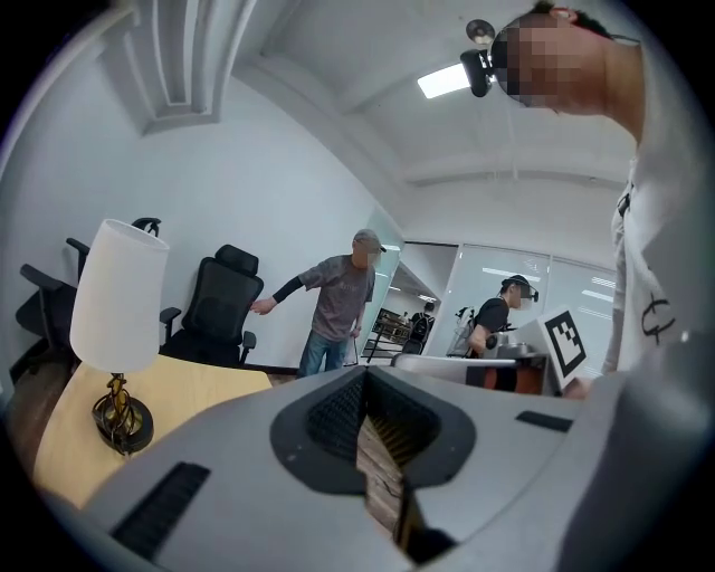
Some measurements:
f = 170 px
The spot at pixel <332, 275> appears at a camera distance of 1.18 m.
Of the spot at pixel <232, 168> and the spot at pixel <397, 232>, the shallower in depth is the spot at pixel <232, 168>.
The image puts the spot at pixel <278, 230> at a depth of 1.42 m.
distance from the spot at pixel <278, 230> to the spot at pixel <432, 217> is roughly 2.10 m
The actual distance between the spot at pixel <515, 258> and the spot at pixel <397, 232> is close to 1.59 m.
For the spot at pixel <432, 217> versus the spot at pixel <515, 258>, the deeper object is the spot at pixel <432, 217>.
